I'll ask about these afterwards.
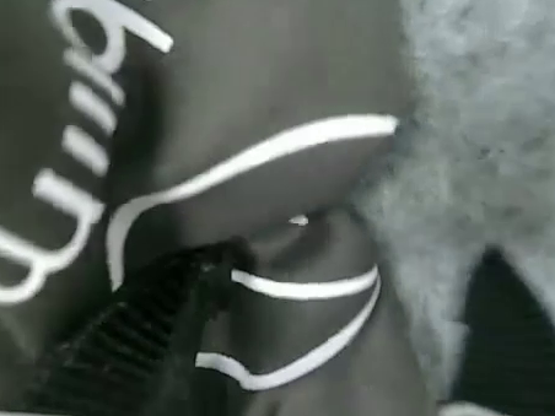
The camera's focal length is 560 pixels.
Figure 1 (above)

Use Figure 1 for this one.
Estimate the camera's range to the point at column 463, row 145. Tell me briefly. About 11.0 centimetres.
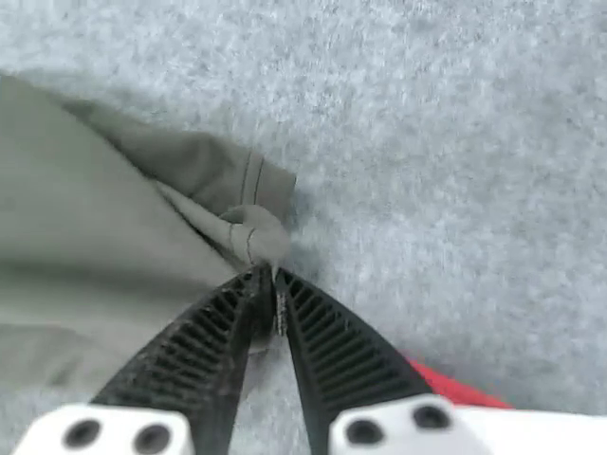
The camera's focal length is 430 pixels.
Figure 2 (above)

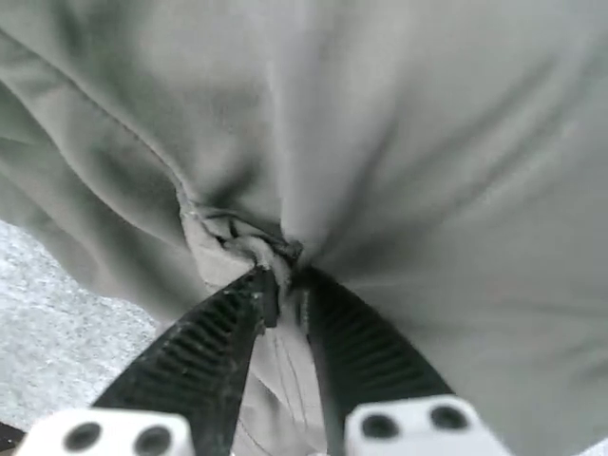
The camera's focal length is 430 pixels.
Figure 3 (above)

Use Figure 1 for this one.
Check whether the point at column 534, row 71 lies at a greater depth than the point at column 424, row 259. no
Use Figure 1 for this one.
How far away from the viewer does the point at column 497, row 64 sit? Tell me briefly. Around 10.1 centimetres.
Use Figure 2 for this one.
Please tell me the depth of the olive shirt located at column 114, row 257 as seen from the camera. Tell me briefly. The depth is 21.2 centimetres.
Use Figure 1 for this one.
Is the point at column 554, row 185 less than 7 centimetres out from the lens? no
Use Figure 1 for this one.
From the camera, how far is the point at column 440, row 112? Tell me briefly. It's 10.7 centimetres away.
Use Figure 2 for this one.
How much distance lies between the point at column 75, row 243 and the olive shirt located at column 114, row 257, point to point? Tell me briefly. The distance is about 1.9 centimetres.
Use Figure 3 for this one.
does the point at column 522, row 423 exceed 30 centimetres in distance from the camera no
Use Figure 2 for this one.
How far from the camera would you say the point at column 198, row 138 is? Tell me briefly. It's roughly 22.9 centimetres from the lens.
